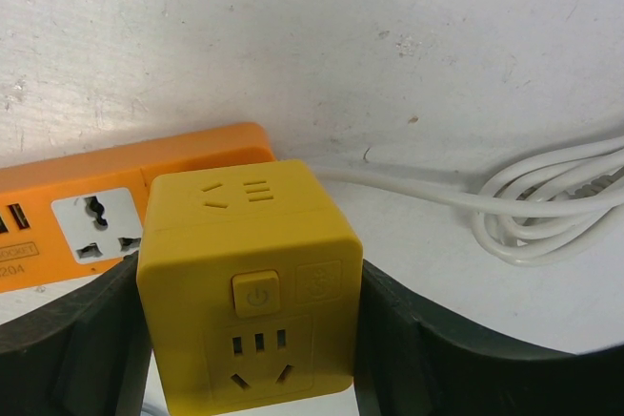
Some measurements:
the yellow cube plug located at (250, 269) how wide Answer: 6 cm
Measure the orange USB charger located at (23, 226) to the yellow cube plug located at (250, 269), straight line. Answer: 13 cm
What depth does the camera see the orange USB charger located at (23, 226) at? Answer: 18 cm
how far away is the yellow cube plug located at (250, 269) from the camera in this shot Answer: 10 cm
